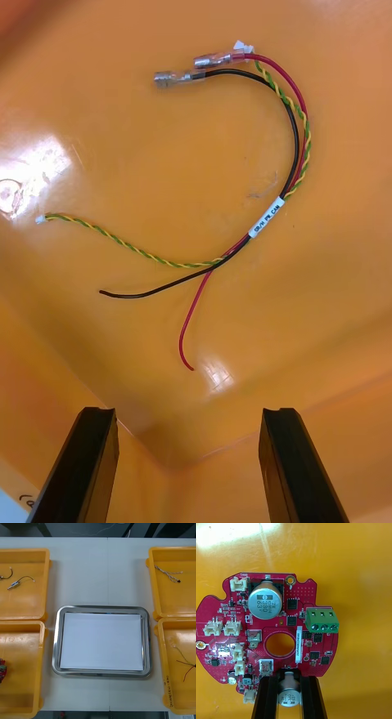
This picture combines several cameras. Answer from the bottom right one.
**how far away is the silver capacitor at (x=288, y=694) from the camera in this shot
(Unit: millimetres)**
101mm

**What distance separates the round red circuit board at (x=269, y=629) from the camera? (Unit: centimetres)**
10.1cm

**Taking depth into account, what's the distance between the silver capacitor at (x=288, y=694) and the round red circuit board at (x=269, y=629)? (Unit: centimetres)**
4.1cm

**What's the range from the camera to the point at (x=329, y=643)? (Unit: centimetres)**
10.7cm

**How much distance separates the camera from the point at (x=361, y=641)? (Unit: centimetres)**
12.7cm

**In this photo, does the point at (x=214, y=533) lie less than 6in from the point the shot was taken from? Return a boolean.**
True

